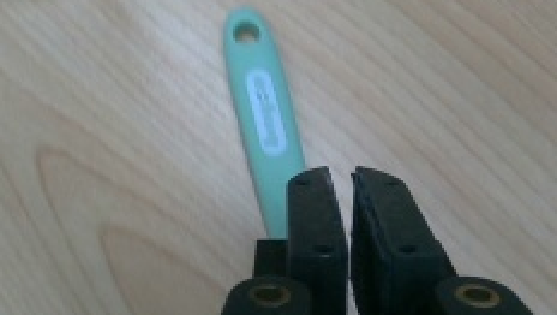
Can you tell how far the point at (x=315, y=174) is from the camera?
9.9 cm

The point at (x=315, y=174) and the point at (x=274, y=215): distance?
4.2 cm

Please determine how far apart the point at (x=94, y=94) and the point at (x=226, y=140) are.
4.0 cm

